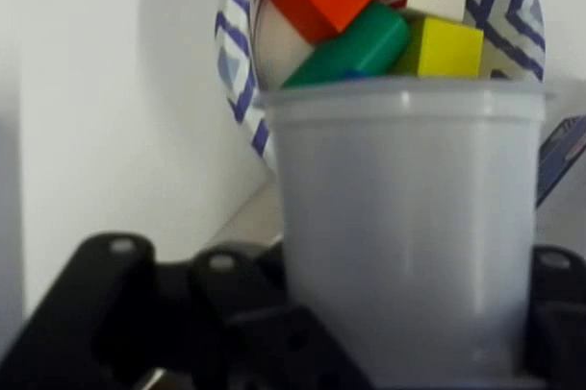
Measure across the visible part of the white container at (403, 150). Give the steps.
Actual size ≈ 4.2 cm
Edges: (285, 232), (533, 232)
Apparent size = 533 − 285 = 248 px
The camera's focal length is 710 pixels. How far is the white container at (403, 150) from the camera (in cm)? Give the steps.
Depth = focal length × actual size ÷ apparent size = 710 × 4.2 ÷ 248 = 12.0 cm
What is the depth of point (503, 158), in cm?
11.6
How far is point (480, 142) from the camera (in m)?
0.113
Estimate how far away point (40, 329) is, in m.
0.105
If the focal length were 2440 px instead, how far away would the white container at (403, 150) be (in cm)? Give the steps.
Depth = focal length × actual size ÷ apparent size = 2440 × 4.2 ÷ 248 = 41.3 cm
